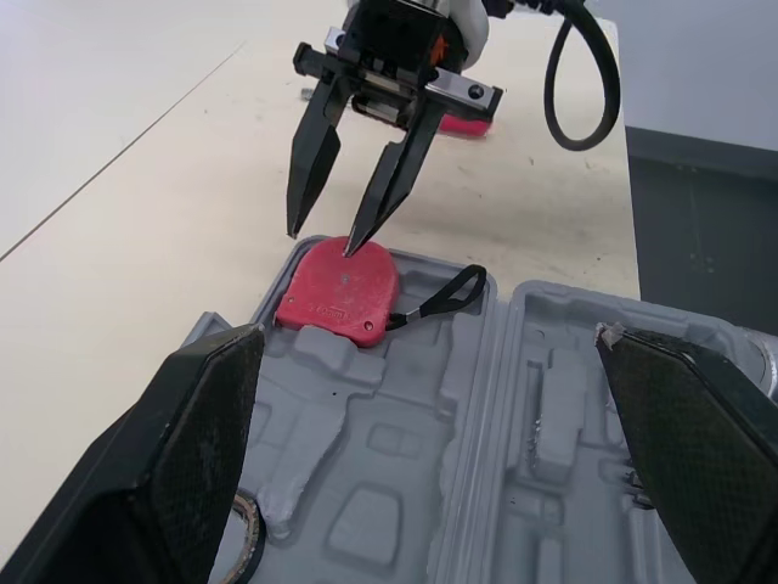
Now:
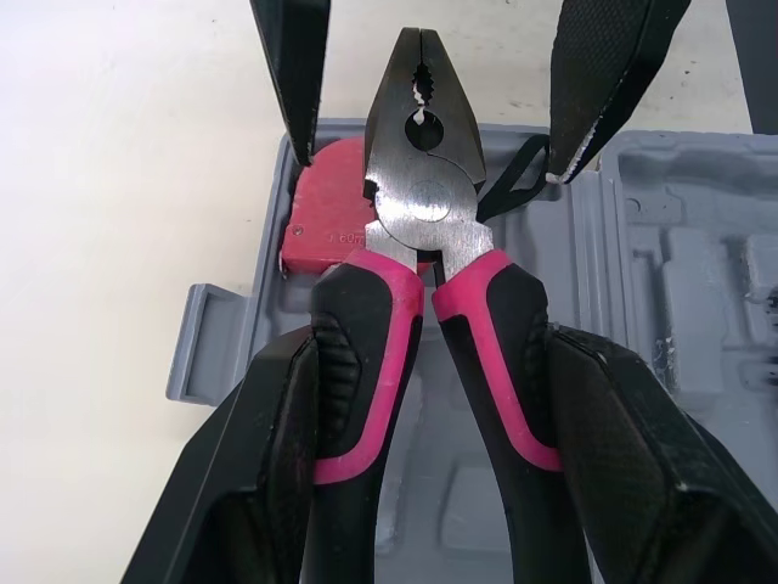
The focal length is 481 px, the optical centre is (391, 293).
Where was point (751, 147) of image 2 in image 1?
[622, 305]
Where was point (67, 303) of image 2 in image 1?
[114, 322]
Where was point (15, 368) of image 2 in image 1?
[59, 356]
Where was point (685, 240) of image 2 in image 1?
[562, 356]
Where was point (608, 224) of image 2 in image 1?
[509, 335]
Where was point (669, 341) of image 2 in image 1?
[538, 422]
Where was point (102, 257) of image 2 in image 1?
[150, 297]
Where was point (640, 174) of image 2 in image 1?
[547, 314]
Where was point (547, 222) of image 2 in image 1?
[465, 327]
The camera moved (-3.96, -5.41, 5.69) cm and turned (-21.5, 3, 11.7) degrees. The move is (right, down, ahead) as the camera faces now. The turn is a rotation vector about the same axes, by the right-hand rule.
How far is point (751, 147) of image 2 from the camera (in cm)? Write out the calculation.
In image 1: (622, 305)
Lens distortion: small
With the camera's turn undone = (622, 305) rotated by (21.5, -3, -11.7) degrees = (587, 71)
Parallax in x = 587 - 751 = -164 px
Pixels from centre = 587 - 391 = 196 px
Depth = (focal length × move right - pixels from centre × move ahead) / parallax = (481 × (-3.96) - 196 × 5.69) / (-164) = (-1904.76 - 1115.24) / (-164) = -3020 / (-164) = 18.4 cm
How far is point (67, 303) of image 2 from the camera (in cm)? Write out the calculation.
In image 1: (114, 322)
Lens distortion: small
With the camera's turn undone = (114, 322) rotated by (21.5, -3, -11.7) degrees = (65, 199)
Parallax in y = 199 - 303 = -104 px
Pixels from centre = 199 - 293 = -94 px
Depth = (focal length × move down - pixels from centre × move ahead) / parallax = (481 × (-5.41) - (-94) × 5.69) / (-104) = (-2602.21 - (-534.86)) / (-104) = -2067.35 / (-104) = 19.9 cm
